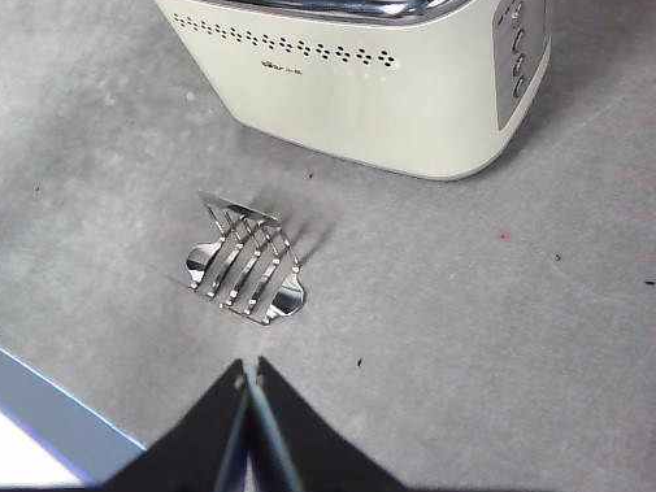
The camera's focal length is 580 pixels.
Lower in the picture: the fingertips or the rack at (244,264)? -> The fingertips
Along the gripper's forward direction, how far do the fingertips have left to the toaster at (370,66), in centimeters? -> Roughly 25.0 cm
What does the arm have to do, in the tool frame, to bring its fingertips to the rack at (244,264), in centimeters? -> Left: 0.5 cm / down: 10.4 cm / forward: 34.2 cm
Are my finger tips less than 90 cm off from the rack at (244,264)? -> Yes
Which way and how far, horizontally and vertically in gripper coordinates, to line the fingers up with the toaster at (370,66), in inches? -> Right: 2.7 in / up: 2.1 in
